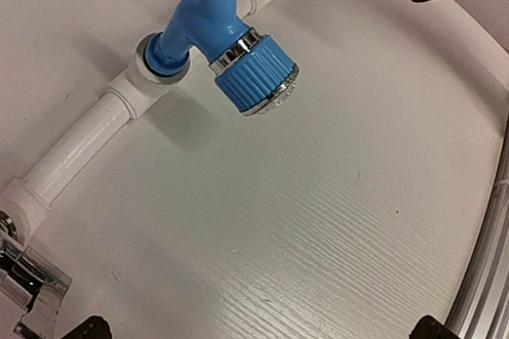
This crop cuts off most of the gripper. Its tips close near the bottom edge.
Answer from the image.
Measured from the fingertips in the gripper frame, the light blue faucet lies 0.005 meters to the left, 0.055 meters up and 0.103 meters forward.
